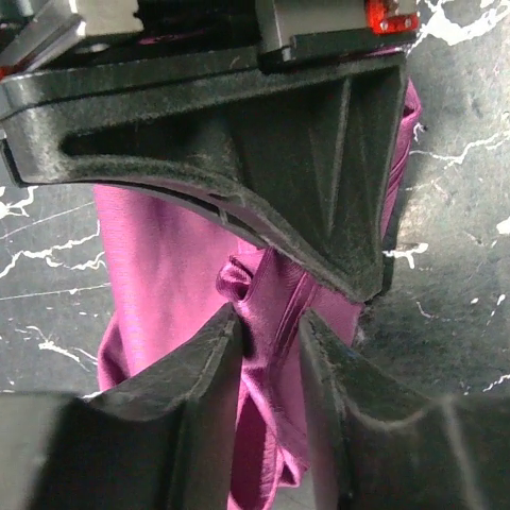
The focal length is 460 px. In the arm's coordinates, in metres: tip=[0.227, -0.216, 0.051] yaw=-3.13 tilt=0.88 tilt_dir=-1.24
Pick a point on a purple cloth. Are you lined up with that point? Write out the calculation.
Purple cloth: pixel (186, 268)
Spot straight below the gripper: (269, 313)
Offset right in the image ≈ -0.047 m
Offset up in the image ≈ 0.012 m
Image right, in the arm's axes = (cos(yaw), sin(yaw)) = (cos(-3.13), sin(-3.13)) = (-1.000, -0.012)
Image up, in the arm's axes = (-sin(yaw), cos(yaw)) = (0.012, -1.000)
Move = offset right × image right + offset up × image up = -0.047 × (-1.000, -0.012) + 0.012 × (0.012, -1.000) = (0.047, -0.011) m
Goal = tip + move = (0.227, -0.216) + (0.047, -0.011) = (0.274, -0.227) m
Distance to move = √(0.047² + (-0.011)²) = 0.048 m
Lined up (within 0.02 m)? 0.048 ≥ 0.02, so no
